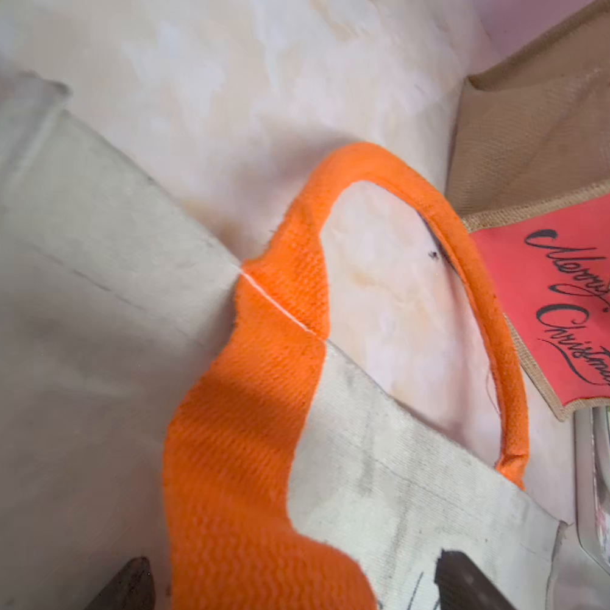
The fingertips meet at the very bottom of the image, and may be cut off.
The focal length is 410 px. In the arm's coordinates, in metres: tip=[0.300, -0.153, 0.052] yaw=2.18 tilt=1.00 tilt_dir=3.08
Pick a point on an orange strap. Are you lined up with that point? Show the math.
Orange strap: pixel (244, 590)
Where the gripper would land if lowered straight down: (292, 581)
Offset right in the picture ≈ -0.025 m
Offset up in the picture ≈ 0.005 m, after correcting for the viewing angle (in raw pixels, the point is below the landing spot)
Picture right, in the arm's axes = (cos(yaw), sin(yaw)) = (cos(2.18), sin(2.18)) = (-0.572, 0.820)
Picture up, in the arm's axes = (-sin(yaw), cos(yaw)) = (-0.820, -0.572)
Move = offset right * picture right + offset up * picture up = -0.025 * (-0.572, 0.820) + 0.005 * (-0.820, -0.572) = (0.010, -0.023) m
Target = tip + move = (0.300, -0.153) + (0.010, -0.023) = (0.310, -0.176) m
Distance to move = sqrt(0.010^2 + (-0.023)^2) = 0.025 m
Lined up (within 0.02 m)? 0.025 >= 0.02, so no
